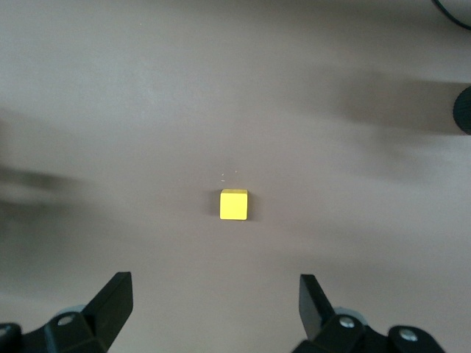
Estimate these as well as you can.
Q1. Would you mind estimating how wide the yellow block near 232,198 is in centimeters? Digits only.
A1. 4.9

